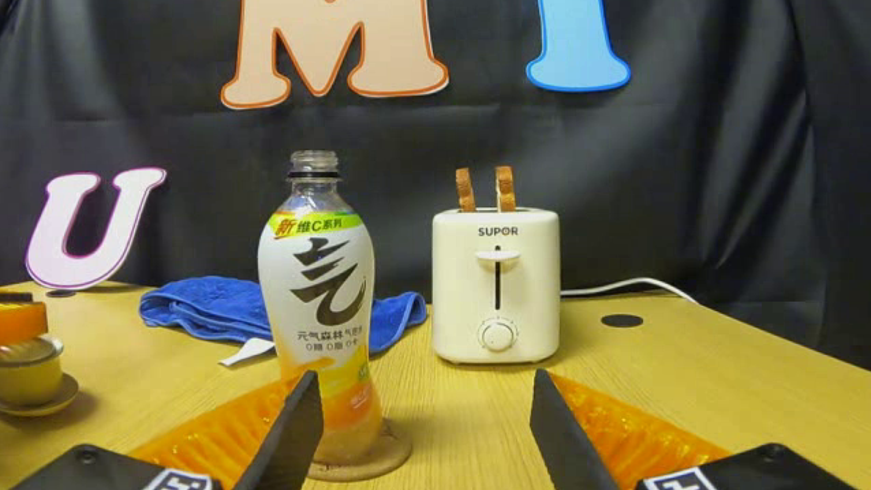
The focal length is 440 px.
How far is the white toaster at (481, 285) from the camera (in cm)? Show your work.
Real span: about 13.0 cm
Edge pixels: (432, 285), (559, 285)
Span in the image = 559 - 432 = 127 px
Depth = focal length * real span / span in the image = 440 * 13.0 / 127 = 45.0 cm
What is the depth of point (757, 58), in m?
0.614
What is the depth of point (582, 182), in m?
0.676
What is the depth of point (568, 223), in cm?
68.2
